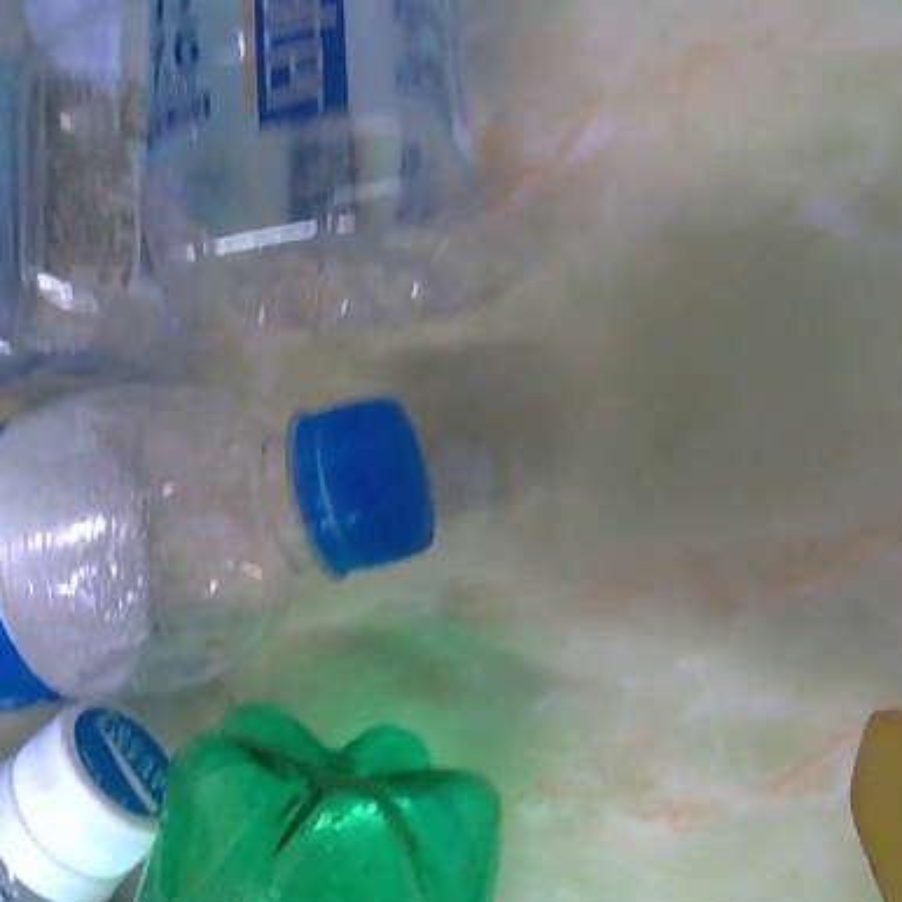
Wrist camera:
Input: When passing the white-cap bottle at pixel (59, 821) over to the green bottle at pixel (316, 844), does the object travel leftward in the photo?
Output: no
Input: A horizontal scan of the image sees the green bottle at pixel (316, 844) before the blue-cap bottle at pixel (47, 564). At which edge, right or left, does the scan finish?
Output: left
Input: Scanning the photo bottom row first and moving up, which gets encountered later, the white-cap bottle at pixel (59, 821) or the blue-cap bottle at pixel (47, 564)?
Output: the blue-cap bottle
Input: For the quickest grab of the blue-cap bottle at pixel (47, 564), should the gripper parked at the left or right edge of the picture be used?
Output: left
Input: With a dark bar growing down from the image's top, would the white-cap bottle at pixel (59, 821) stay uncovered longer than the blue-cap bottle at pixel (47, 564)?
Output: yes
